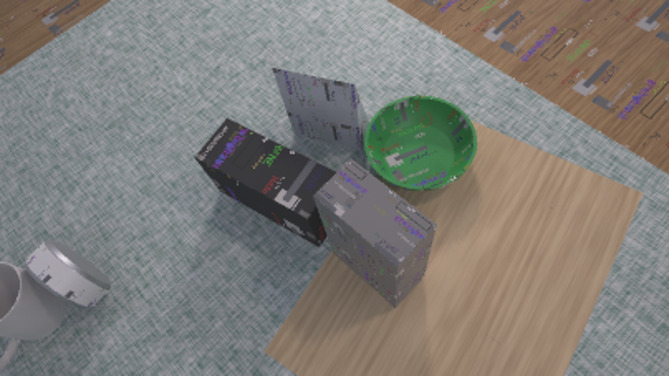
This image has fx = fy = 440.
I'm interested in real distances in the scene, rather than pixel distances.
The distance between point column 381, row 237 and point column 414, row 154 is 8.9 inches.
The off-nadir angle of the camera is 29 degrees.
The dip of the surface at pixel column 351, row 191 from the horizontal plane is 0 degrees.
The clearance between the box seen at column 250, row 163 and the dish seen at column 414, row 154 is 1.9 inches.
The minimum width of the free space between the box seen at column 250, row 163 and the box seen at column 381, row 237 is 0.7 inches.
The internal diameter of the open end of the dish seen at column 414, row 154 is 4.9 inches.
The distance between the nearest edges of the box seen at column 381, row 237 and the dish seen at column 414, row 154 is 2.0 inches.
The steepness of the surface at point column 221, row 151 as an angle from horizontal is 0 degrees.
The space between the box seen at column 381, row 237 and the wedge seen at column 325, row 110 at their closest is 4.1 inches.
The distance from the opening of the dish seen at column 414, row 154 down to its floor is 1.2 inches.
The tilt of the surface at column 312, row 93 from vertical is 0 degrees.
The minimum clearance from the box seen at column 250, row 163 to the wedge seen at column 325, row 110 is 2.3 inches.
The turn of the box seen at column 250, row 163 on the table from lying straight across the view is 32 degrees.
